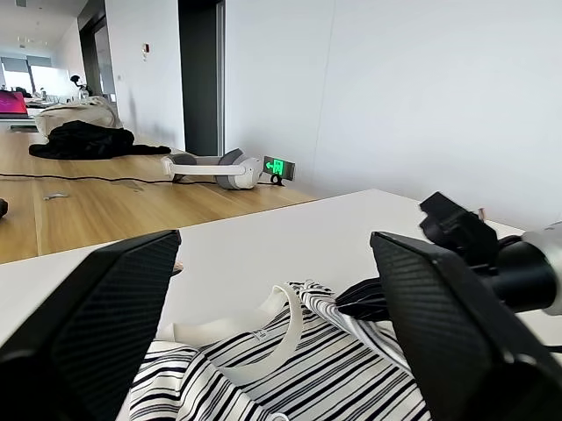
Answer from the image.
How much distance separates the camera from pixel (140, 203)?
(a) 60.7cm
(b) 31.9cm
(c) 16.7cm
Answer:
(a)
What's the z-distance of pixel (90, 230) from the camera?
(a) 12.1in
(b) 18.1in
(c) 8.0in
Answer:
(b)
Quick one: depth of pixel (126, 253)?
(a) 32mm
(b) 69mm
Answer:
(b)
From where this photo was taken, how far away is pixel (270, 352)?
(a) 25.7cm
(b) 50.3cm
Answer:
(a)
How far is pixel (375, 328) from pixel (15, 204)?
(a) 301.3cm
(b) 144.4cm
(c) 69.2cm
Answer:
(c)
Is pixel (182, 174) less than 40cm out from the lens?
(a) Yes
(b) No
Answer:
(b)
